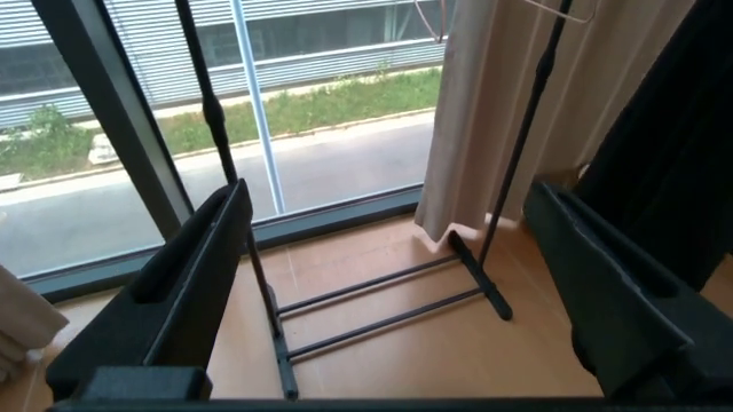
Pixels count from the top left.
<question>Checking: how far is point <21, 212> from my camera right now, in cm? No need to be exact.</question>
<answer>124</answer>
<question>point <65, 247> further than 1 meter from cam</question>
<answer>Yep</answer>
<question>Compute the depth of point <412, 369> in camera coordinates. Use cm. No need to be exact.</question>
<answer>116</answer>
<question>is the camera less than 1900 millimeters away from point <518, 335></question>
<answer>Yep</answer>
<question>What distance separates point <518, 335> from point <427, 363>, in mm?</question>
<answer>330</answer>
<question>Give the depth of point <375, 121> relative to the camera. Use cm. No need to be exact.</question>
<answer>147</answer>
